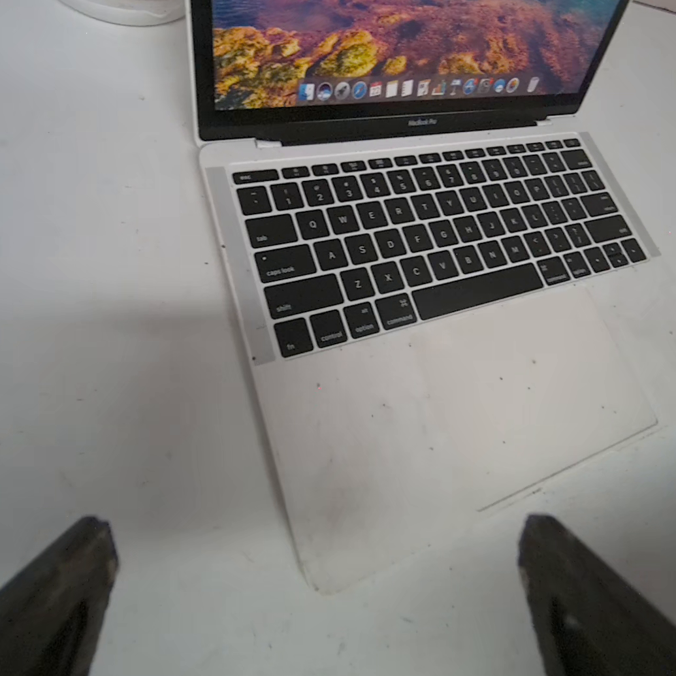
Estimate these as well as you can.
- the slim silver laptop near column 479, row 391 along-axis distance ahead of gripper (cm): 12.6
- the slim silver laptop near column 479, row 391 side relative to gripper (left/right): right
